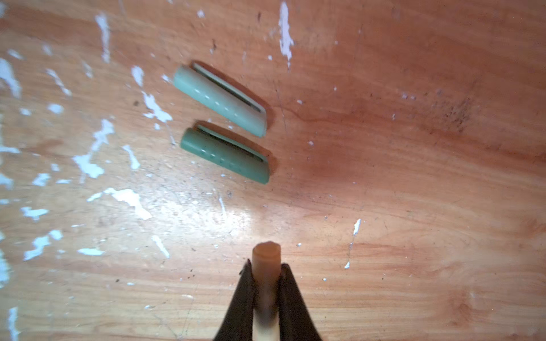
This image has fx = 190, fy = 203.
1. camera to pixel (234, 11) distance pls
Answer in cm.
Around 11 cm.
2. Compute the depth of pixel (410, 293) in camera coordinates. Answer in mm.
Around 172 mm.
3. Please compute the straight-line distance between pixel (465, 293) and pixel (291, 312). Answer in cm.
My estimate is 22 cm.
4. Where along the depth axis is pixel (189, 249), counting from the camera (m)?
The camera is 0.14 m from pixel (189, 249).
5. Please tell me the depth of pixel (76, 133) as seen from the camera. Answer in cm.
It's 12 cm away.
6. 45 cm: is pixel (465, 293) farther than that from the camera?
no
